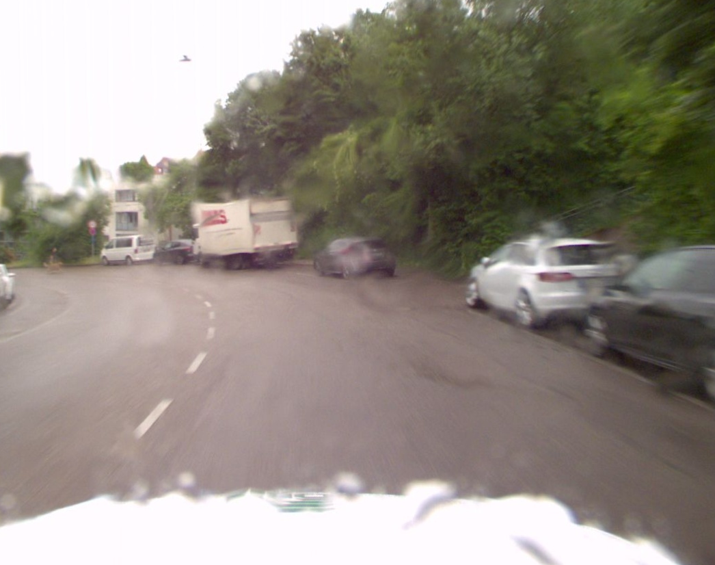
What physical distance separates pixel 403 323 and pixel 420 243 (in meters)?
16.9

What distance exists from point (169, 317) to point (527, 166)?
1287 cm

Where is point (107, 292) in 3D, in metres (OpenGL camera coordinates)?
(-9.42, -0.38, -23.90)

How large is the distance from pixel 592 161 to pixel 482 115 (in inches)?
156

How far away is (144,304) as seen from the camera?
18.0m

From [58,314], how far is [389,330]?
9874 millimetres

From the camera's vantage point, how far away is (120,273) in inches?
1427

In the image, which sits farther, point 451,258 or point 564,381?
point 451,258

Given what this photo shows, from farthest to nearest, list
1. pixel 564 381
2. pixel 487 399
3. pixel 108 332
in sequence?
pixel 108 332 > pixel 564 381 > pixel 487 399

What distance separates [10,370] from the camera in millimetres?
8096

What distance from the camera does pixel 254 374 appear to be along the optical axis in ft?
25.1

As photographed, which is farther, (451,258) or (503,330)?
(451,258)

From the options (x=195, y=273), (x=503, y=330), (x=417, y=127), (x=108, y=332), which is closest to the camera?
(x=503, y=330)

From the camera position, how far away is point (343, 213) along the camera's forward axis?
32.0 meters

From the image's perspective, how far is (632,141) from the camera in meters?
15.4

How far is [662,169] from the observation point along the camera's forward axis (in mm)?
15045

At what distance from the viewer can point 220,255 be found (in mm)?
35861

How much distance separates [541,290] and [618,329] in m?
2.31

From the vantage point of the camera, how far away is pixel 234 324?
477 inches

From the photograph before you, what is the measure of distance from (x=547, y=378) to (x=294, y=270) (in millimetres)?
22187

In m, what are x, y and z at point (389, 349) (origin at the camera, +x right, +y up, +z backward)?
(0.38, -0.87, -9.13)

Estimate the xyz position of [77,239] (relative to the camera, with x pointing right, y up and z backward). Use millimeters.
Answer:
(-20914, 3153, -46984)

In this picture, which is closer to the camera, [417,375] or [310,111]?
[417,375]
